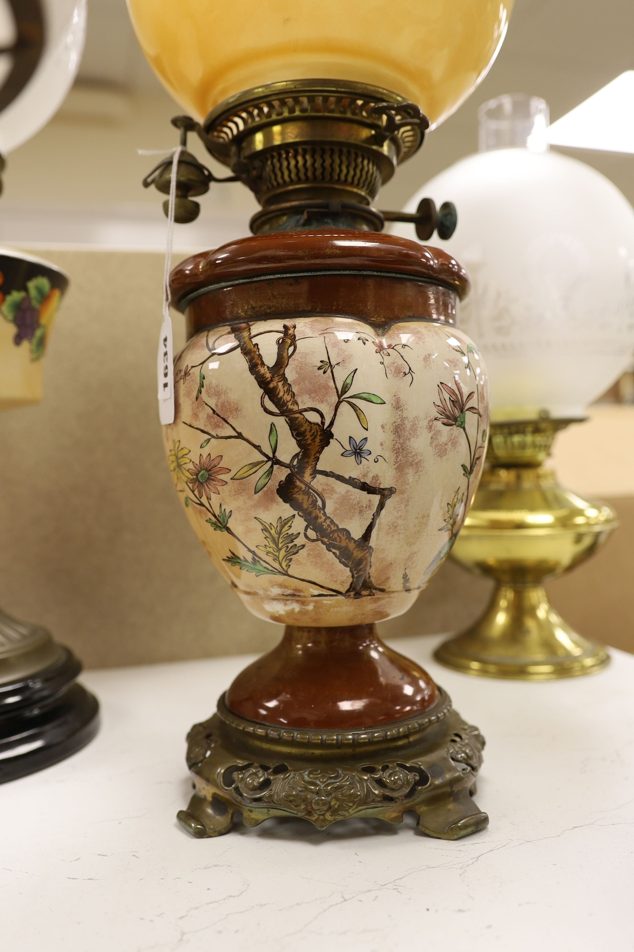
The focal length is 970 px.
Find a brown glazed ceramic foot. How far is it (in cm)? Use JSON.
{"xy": [331, 682], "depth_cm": 53.5}
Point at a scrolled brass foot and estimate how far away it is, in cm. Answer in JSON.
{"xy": [206, 817], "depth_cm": 51.1}
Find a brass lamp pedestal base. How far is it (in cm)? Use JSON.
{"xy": [334, 774], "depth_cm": 49.9}
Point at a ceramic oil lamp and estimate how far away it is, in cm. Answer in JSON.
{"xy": [330, 519], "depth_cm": 49.5}
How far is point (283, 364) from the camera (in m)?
0.484
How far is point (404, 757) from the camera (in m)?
0.515
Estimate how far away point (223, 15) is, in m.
0.511
